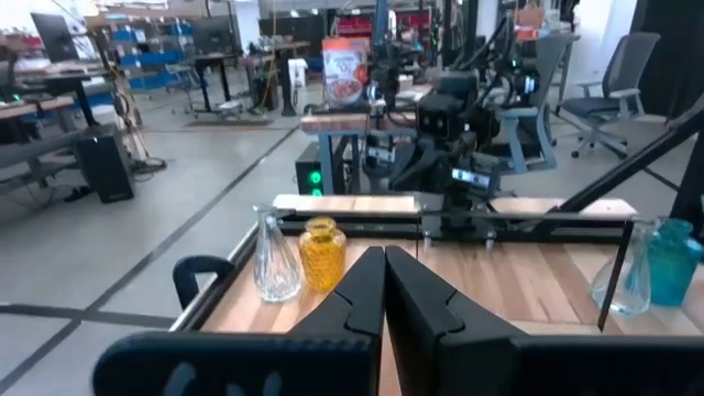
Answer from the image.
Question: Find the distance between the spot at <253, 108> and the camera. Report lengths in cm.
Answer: 577.2 centimeters.

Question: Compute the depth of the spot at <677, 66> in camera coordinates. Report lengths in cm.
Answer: The depth is 336.7 centimeters.

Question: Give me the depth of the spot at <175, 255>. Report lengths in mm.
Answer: The spot at <175, 255> sits about 2294 millimeters away.

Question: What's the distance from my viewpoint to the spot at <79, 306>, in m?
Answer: 1.883 meters, roughly.

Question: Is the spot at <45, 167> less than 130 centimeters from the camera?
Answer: No

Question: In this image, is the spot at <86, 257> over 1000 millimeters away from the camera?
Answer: Yes

